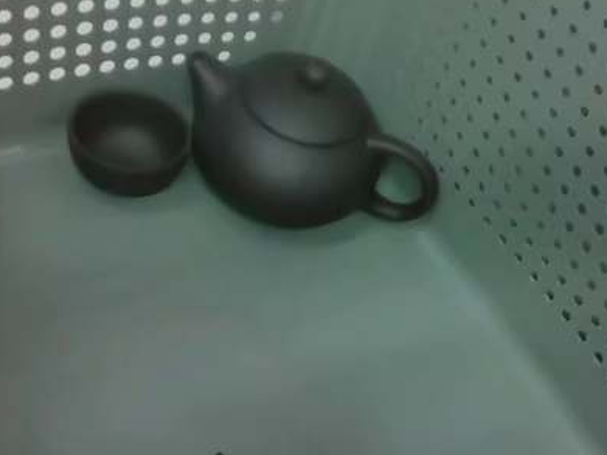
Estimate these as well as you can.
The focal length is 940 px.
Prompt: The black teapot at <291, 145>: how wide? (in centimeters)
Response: 8.3 centimeters

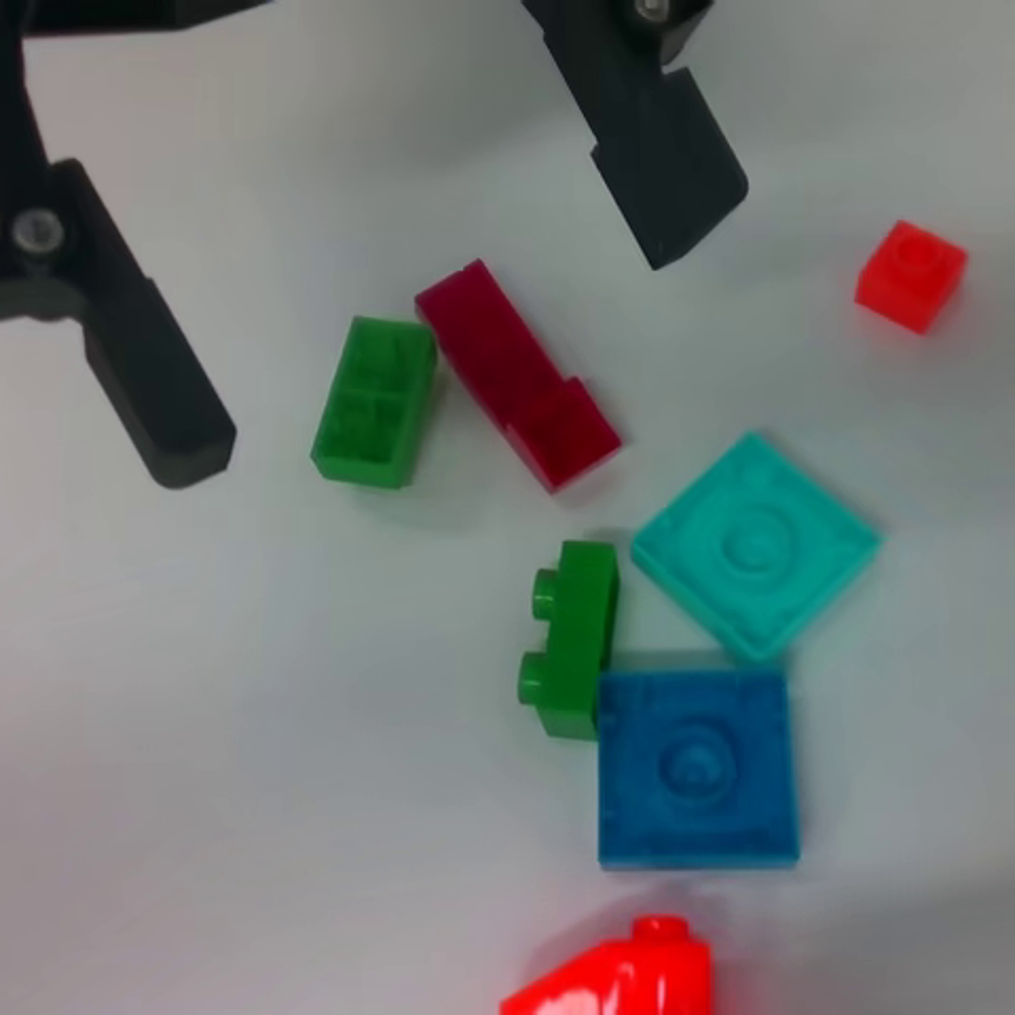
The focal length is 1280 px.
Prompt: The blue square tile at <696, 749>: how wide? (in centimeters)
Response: 3.1 centimeters

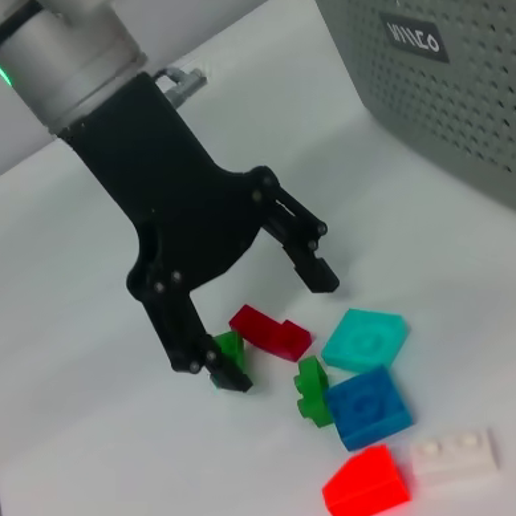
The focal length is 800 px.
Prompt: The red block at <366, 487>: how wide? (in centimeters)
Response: 3.2 centimeters

